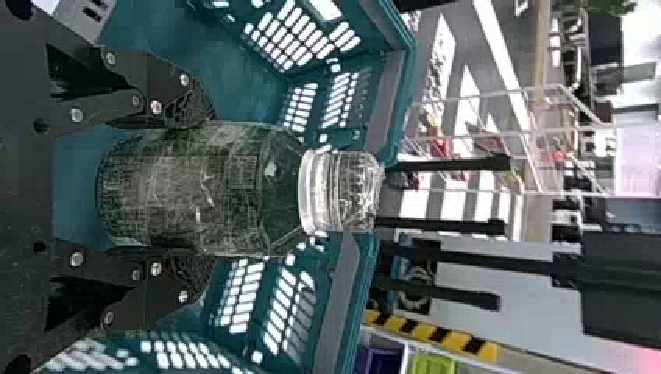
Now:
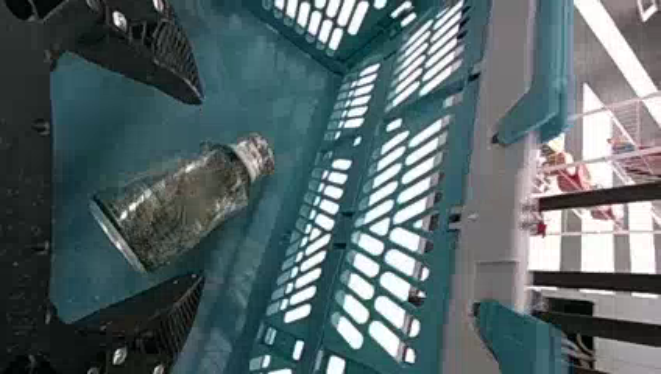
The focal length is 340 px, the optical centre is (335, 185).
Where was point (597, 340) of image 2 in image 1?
[440, 265]
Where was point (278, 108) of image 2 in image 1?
[246, 107]
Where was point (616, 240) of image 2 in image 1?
[467, 197]
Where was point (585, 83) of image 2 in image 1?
[466, 64]
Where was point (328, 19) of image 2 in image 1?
[285, 54]
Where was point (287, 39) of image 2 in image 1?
[252, 55]
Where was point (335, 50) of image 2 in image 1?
[286, 71]
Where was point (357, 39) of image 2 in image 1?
[302, 69]
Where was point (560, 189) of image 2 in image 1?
[431, 155]
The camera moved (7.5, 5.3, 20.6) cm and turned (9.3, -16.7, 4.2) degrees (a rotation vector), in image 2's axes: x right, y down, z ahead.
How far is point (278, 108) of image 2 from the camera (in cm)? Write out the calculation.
Same point in image 1: (246, 107)
Lens distortion: small
Corrected for the turn = (246, 107) rotated by (-9.3, 16.7, -4.2) degrees = (345, 168)
Shift in x = 345 − 278 = 67 px
Pixels from centre = 345 − 335 = 10 px
Depth = (focal length × move right − pixels from centre × move ahead) / shift = (340 × 7.5 − 10 × 20.6) / 67 = (2550 − 206) / 67 = 2344 / 67 = 35.0 cm
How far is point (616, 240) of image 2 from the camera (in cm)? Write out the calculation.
Same point in image 1: (467, 197)
Lens distortion: small
Corrected for the turn = (467, 197) rotated by (-9.3, 16.7, -4.2) degrees = (607, 245)
Shift in x = 607 − 616 = -9 px, too small to triangulate
Depth ≈ 280.4 cm
